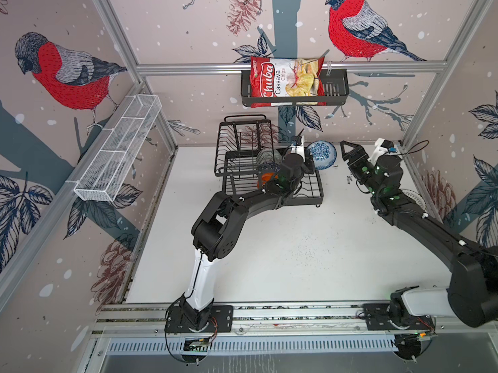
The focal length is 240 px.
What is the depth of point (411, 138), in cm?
124.1
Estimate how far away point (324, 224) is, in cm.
95.5
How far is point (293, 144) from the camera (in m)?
0.794
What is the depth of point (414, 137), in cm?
122.8
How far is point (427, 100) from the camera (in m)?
1.082
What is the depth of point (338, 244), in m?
0.916
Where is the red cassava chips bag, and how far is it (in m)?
(269, 77), 0.906 m
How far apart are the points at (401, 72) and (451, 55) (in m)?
0.174
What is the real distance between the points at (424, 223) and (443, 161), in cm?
74.1
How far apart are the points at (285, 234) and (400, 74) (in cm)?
80.6
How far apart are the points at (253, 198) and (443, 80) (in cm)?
93.2
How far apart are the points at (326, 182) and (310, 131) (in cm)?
30.4
